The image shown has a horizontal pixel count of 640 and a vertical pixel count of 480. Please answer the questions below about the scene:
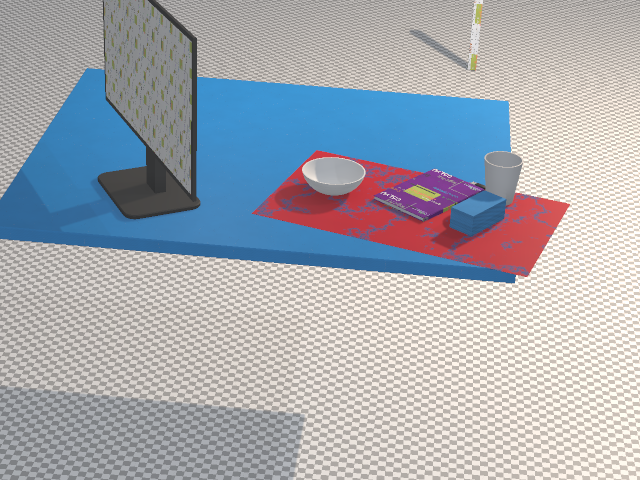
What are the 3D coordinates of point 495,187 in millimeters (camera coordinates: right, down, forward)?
(376, -113, 3106)

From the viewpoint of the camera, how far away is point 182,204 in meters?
3.046

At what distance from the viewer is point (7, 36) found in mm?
5842

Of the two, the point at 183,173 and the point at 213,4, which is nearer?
the point at 183,173

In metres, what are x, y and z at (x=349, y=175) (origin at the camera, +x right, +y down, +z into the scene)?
(0.065, -0.142, 3.189)

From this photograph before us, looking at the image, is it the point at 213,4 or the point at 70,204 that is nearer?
the point at 70,204

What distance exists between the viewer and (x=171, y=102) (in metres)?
2.855

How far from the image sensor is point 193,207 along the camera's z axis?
3.045 meters

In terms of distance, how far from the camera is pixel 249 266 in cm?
426.4

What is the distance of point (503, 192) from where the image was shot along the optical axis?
310.8 centimetres

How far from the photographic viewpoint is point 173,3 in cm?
628.3

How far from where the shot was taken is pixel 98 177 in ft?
10.310

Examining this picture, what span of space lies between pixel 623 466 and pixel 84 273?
5.376ft

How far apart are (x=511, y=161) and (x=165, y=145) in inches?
29.86

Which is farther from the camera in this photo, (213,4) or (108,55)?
(213,4)

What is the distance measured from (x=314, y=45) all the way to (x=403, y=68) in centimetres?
41.3

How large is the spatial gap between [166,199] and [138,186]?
0.086 m
